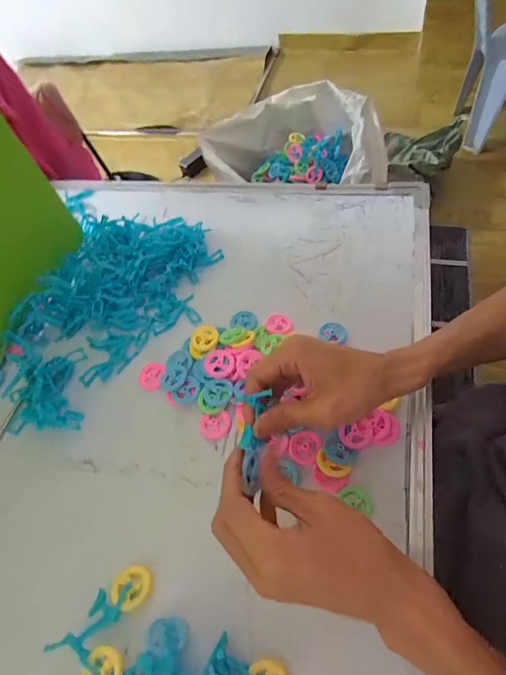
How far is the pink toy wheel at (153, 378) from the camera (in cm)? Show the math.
Edges: (152, 361), (152, 391)
Real size: about 3.1 cm
Size in the image = 391 - 361 = 30 px
Focal length: about 390 px
Distance from the camera = focal length * real size / size in the image = 390 * 3.1 / 30 = 40.3 cm
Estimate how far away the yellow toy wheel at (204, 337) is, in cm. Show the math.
Edges: (190, 339), (219, 339)
Real size: about 3.0 cm
Size in the image = 219 - 190 = 29 px
Distance from the camera = focal length * real size / size in the image = 390 * 3.0 / 29 = 40.3 cm
